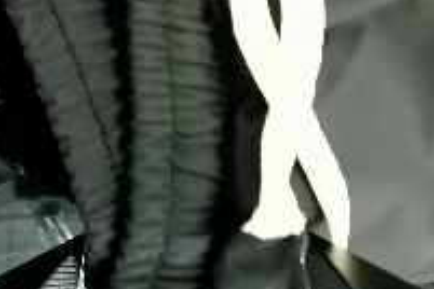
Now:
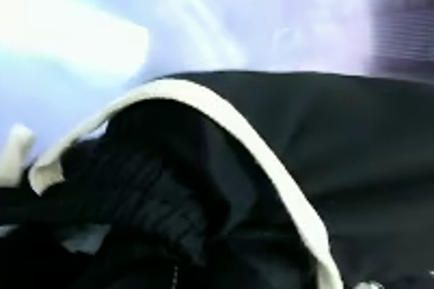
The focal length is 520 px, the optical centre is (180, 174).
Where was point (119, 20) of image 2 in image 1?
out of view
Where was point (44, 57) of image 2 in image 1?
out of view
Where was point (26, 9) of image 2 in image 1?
out of view
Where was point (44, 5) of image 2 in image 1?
out of view
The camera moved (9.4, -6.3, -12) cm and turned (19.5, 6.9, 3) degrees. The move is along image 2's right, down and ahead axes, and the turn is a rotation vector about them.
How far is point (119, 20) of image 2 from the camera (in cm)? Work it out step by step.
Match in image 1: out of view, so can't triangulate
Depth by eye ≈ 34.3 cm
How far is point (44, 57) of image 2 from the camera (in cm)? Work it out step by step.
Match in image 1: out of view, so can't triangulate
Depth by eye ≈ 31.3 cm
